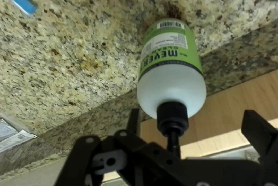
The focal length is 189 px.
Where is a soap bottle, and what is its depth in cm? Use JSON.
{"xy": [171, 77], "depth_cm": 15.8}
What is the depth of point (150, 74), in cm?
16.6
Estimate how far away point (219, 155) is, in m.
0.19
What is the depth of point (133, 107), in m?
0.30
